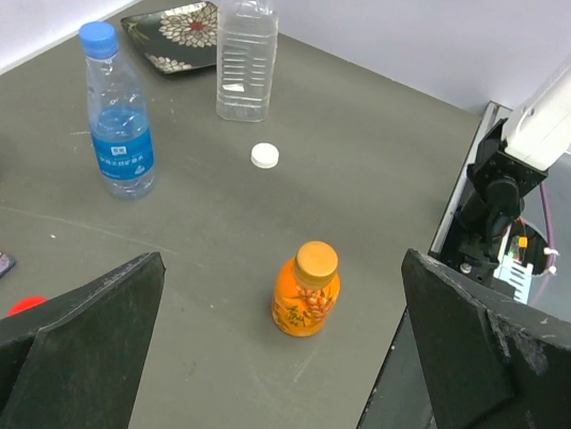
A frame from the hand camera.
the depth at point (178, 28)? Answer in cm. Format: JSON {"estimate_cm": 77.9}
What is the direct line distance between point (388, 275) and point (317, 122)? Answer in cm. Format: JSON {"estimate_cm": 28.6}
Who's closer to the camera, point (388, 275) or point (317, 122)? Format: JSON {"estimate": "point (388, 275)"}
How far into the scene is point (429, 109), counting from the camera? Answer in cm. Format: JSON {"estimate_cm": 74.4}
I need to know if point (449, 210) is closer than 47 cm to the camera. Format: JSON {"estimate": false}
What is the distance between the camera and point (176, 169)? Answer in cm. Format: JSON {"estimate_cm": 57.9}
